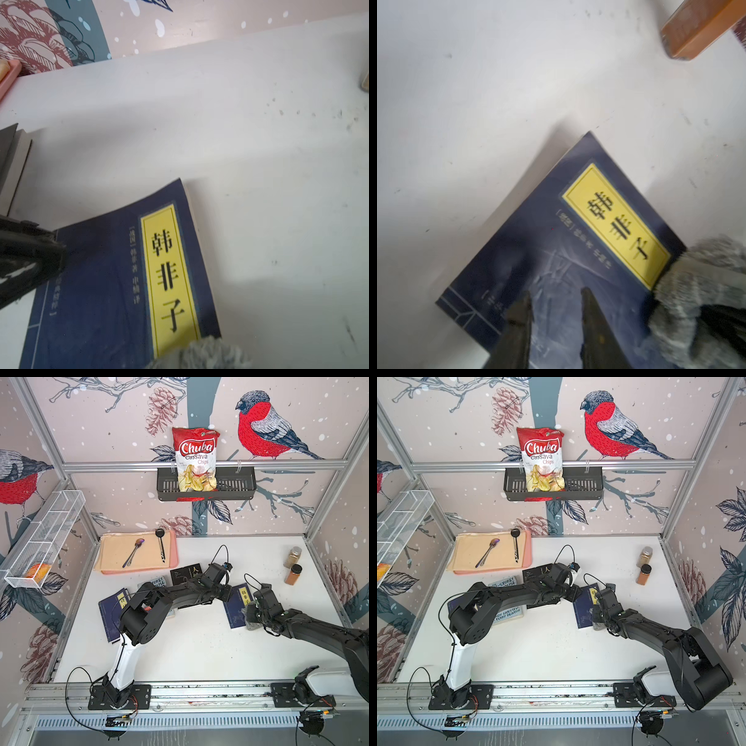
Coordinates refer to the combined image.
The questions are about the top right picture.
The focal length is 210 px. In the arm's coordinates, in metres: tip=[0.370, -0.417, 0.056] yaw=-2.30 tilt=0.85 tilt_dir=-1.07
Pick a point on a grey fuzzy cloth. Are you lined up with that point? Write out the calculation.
Grey fuzzy cloth: pixel (707, 287)
Spot straight below the gripper: (536, 288)
Gap right in the image ≈ 0.096 m
Gap up in the image ≈ 0.001 m
Image right, in the arm's axes = (cos(yaw), sin(yaw)) = (cos(-2.30), sin(-2.30)) = (-0.666, -0.746)
Image up, in the arm's axes = (-sin(yaw), cos(yaw)) = (0.746, -0.666)
Move = gap right × image right + gap up × image up = 0.096 × (-0.666, -0.746) + 0.001 × (0.746, -0.666) = (-0.063, -0.072) m
Goal = tip + move = (0.370, -0.417) + (-0.063, -0.072) = (0.307, -0.489) m
Length of the move = √((-0.063)² + (-0.072)²) = 0.096 m
Lined up (within 0.02 m)? 0.096 ≥ 0.02, so no
